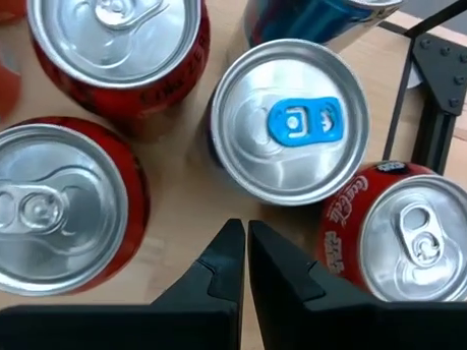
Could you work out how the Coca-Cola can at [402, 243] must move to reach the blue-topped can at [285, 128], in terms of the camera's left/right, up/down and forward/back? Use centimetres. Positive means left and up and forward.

(4.7, 4.0, -1.8)

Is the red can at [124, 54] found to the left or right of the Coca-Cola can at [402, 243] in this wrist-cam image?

left

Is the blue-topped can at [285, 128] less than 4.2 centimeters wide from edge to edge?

No

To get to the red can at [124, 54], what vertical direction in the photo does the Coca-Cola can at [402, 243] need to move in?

up

